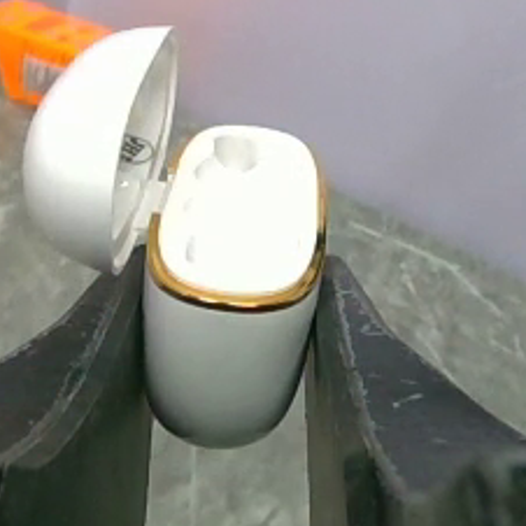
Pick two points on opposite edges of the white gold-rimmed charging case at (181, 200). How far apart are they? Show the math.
True size ≈ 5.2 cm
Edge pixels: (86, 49), (297, 386)
Size in the image = √((297 - 86)² + (386 - 49)²) = 398 px
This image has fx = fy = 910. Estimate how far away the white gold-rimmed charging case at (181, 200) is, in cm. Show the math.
Depth = focal length · true size / size in the image = 910 · 5.2 / 398 = 11.9 cm
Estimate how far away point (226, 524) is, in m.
0.481
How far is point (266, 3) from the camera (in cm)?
86.2
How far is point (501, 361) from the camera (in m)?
0.661
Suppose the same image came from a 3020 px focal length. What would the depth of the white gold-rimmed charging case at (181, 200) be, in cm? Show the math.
Depth = focal length · true size / size in the image = 3020 · 5.2 / 398 = 39.5 cm
